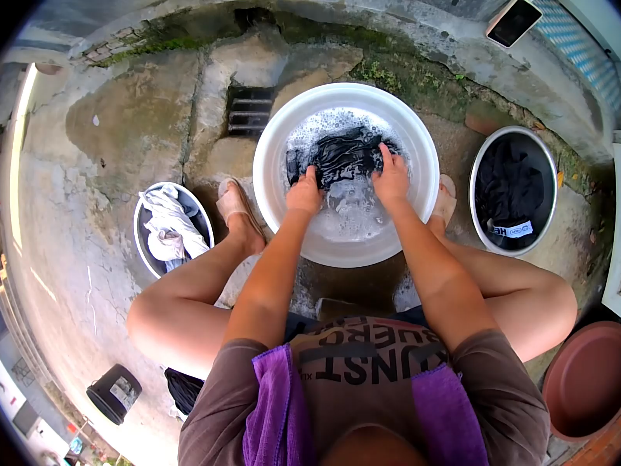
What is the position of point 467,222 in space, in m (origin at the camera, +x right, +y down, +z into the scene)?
(0.479, -0.033, 0.623)

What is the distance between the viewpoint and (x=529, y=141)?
484 mm

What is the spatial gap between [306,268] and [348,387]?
53.3 centimetres

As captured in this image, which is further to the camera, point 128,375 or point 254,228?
point 128,375

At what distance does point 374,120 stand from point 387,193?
0.184 m

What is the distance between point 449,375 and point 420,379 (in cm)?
2.6

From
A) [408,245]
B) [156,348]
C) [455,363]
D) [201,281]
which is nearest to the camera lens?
[455,363]

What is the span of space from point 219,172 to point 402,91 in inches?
24.07

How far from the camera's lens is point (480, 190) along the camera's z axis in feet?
1.822

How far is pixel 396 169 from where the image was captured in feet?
1.636

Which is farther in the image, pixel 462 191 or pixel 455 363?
pixel 462 191

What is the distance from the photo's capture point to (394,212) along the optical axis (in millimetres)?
438

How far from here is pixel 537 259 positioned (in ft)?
1.952

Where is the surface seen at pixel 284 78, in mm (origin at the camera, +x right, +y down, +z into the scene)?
(-87, -477, 630)

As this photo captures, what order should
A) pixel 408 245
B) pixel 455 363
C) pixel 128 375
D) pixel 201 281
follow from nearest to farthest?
pixel 455 363 < pixel 408 245 < pixel 201 281 < pixel 128 375

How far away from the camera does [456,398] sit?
0.445ft

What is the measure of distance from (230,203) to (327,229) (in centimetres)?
30.9

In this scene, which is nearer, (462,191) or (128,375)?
(462,191)

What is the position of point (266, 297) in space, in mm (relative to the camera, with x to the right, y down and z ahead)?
(-67, 96, 344)

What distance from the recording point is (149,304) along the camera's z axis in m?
0.316

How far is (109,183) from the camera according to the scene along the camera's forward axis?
80.7cm

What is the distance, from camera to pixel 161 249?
0.670 metres

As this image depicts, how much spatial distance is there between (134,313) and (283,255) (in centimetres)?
28.2
